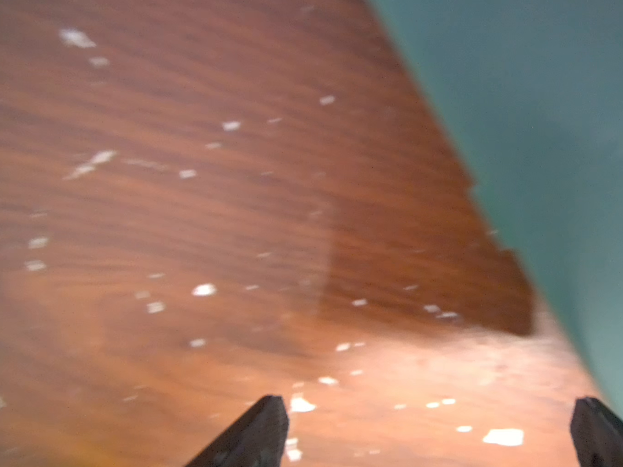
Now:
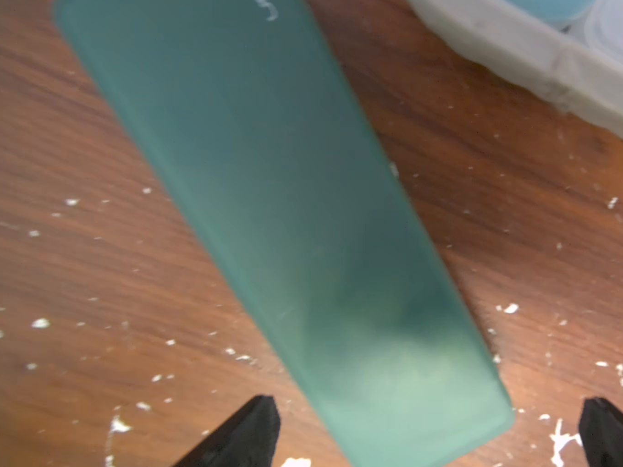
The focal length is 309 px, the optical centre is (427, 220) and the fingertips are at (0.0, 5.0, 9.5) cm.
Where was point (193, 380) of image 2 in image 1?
[385, 347]
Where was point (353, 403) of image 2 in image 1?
out of view
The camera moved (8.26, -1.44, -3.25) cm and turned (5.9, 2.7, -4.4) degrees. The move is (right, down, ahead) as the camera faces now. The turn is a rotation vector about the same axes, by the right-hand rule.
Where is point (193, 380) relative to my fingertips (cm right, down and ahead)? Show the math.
Same point in image 1: (385, 347)
Lens distortion: small
With the camera's turn undone = (385, 347) rotated by (-5.9, -2.7, 4.4) degrees = (356, 383)
Shift in x = 356 - 193 = 163 px
Pixels from centre = 356 - 427 = -71 px
Depth = (focal length * move right - pixels from centre * move ahead) / shift = (309 * 8.26 - (-71) * (-3.25)) / 163 = (2552.34 - 230.75) / 163 = 2321.59 / 163 = 14.2 cm
Right of the camera ~ -10.8 cm
Down from the camera ~ 6.9 cm
Offset = (right, down, depth) - fingertips = (-10.8, 6.9, 14.2) - (0.0, 5.0, 9.5) = (-10.8, 1.9, 4.7) cm
If I closed now, would that point be between the fingertips? no
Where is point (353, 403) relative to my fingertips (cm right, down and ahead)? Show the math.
Same point in image 1: out of view, so can't triangulate
Estimated depth ~ 11.9 cm
Right of the camera ~ -2.9 cm
Down from the camera ~ 6.6 cm
Offset = (right, down, depth) - fingertips = (-2.9, 6.6, 11.9) - (0.0, 5.0, 9.5) = (-2.9, 1.6, 2.4) cm
If I closed now, would that point be between the fingertips? no
